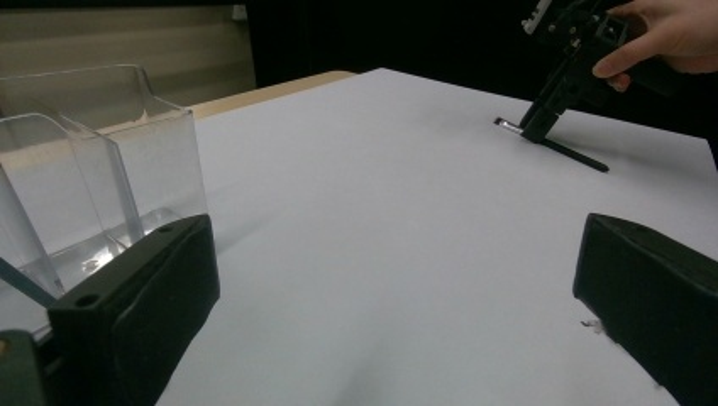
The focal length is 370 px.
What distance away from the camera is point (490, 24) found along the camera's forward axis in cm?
108.8

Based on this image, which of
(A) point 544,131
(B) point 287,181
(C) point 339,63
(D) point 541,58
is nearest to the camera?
(B) point 287,181

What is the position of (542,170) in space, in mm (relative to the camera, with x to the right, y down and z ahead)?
(186, -33, 372)

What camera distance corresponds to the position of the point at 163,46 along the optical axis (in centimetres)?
149.0

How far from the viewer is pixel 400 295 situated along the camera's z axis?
0.705 ft

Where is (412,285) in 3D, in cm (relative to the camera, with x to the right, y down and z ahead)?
(3.2, 5.0, 22.2)

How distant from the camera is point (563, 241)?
27.1 centimetres

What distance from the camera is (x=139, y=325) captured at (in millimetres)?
61

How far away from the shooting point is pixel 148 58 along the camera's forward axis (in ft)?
4.77

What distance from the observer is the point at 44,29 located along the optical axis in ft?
3.77

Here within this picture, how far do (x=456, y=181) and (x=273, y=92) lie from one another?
38.3 centimetres

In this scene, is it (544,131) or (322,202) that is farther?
(544,131)

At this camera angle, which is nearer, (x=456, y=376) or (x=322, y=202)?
(x=456, y=376)

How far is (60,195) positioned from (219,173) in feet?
0.53

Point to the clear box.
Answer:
(93,178)

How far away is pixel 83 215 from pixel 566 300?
26.4 cm

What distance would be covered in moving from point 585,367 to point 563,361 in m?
0.01

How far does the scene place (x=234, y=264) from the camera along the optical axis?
0.740ft
